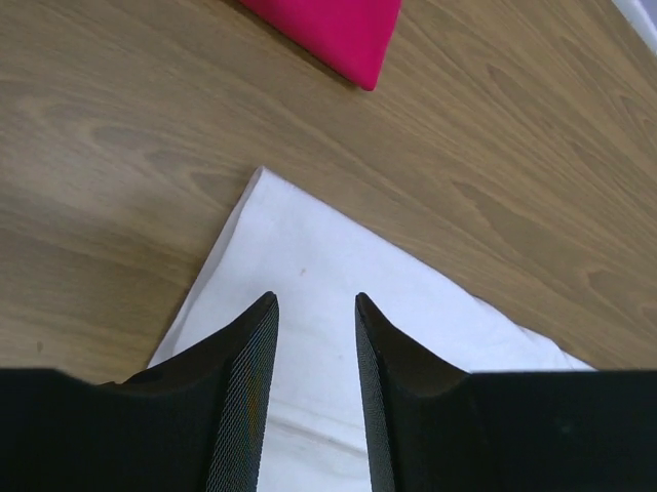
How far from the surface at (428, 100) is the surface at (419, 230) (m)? Roughly 0.091 meters.
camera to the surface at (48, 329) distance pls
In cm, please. Roughly 19.2 centimeters.
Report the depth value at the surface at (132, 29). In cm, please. Roughly 19.8 centimeters.
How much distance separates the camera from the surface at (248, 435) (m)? Roughly 0.094 meters.
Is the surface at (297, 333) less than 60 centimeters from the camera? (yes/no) Yes.
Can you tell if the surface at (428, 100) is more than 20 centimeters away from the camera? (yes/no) Yes.
